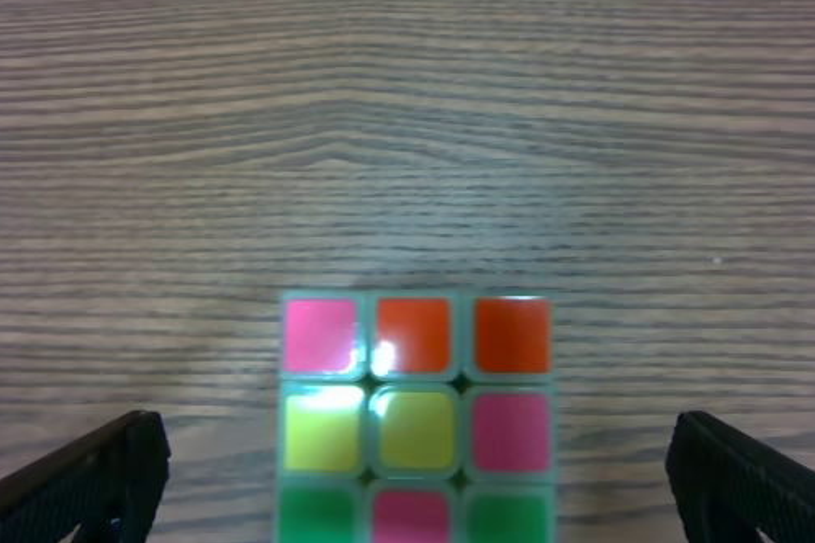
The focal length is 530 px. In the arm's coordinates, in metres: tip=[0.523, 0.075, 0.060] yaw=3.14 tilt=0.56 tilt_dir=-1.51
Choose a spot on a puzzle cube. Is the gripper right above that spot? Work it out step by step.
Puzzle cube: pixel (418, 414)
Where the gripper would land: (410, 432)
Gap right in the picture ≈ 0.002 m
Gap up in the picture ≈ 0.004 m
Picture right, in the arm's axes = (cos(yaw), sin(yaw)) = (cos(3.14), sin(3.14)) = (-1.000, 0.002)
Picture up, in the arm's axes = (-sin(yaw), cos(yaw)) = (-0.002, -1.000)
Move = gap right × picture right + gap up × picture up = 0.002 × (-1.000, 0.002) + 0.004 × (-0.002, -1.000) = (-0.002, -0.004) m
Target = tip + move = (0.523, 0.075) + (-0.002, -0.004) = (0.521, 0.071) m
Distance to move = √((-0.002)² + (-0.004)²) = 0.004 m
Lined up (within 0.02 m)? 0.004 < 0.02, so yes
